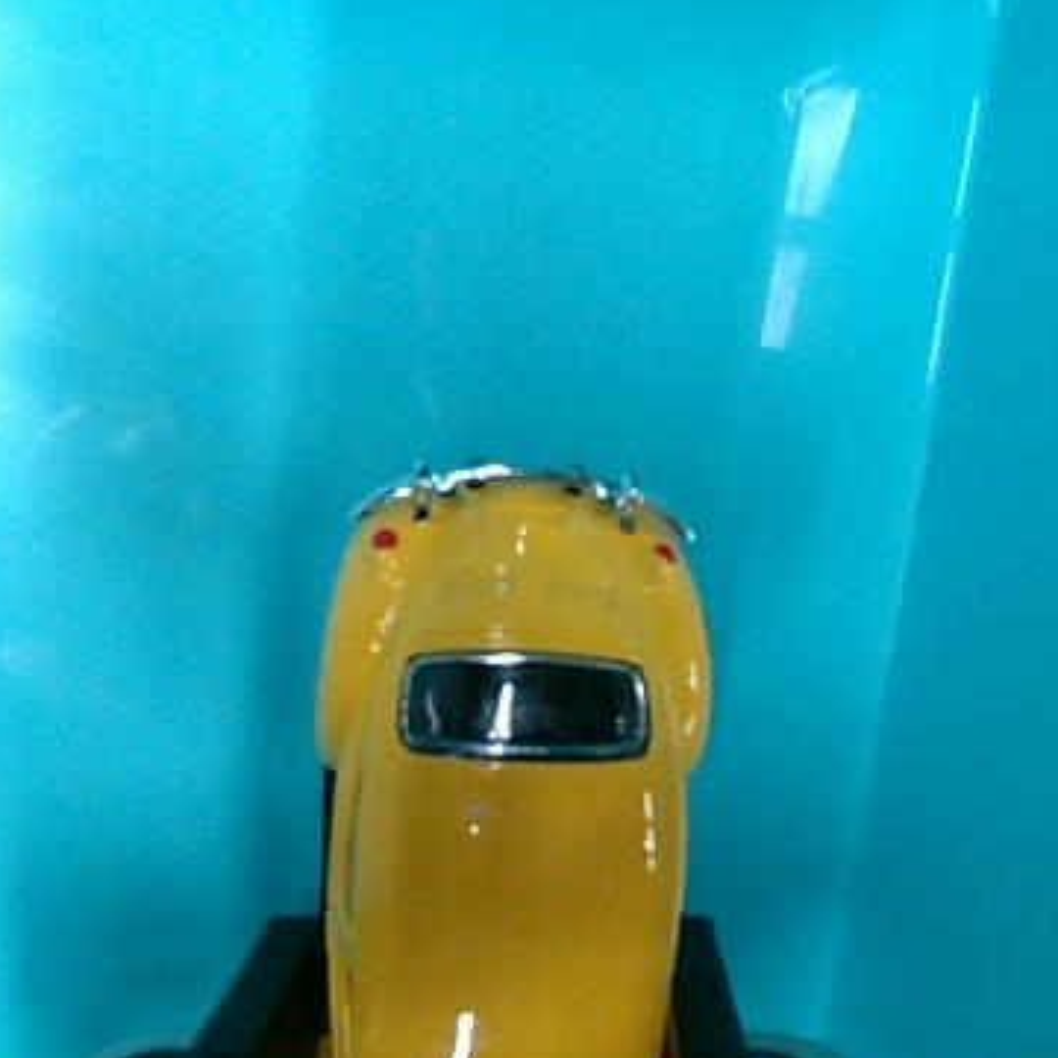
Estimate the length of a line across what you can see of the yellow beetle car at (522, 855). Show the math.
Physical span: about 4.1 cm
Edge pixels: (331, 850), (684, 860)
Apparent span = sqrt((684 - 331)^2 + (860 - 850)^2) = 353 px
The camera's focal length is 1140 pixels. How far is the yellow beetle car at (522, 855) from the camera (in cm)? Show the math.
Distance from the camera = focal length * physical span / apparent span = 1140 * 4.1 / 353 = 13.2 cm
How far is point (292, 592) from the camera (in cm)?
16.9
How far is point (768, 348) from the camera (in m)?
0.179
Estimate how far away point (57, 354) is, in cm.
15.5
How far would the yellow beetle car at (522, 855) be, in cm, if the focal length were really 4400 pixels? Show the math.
Distance from the camera = focal length * physical span / apparent span = 4400 * 4.1 / 353 = 51.1 cm
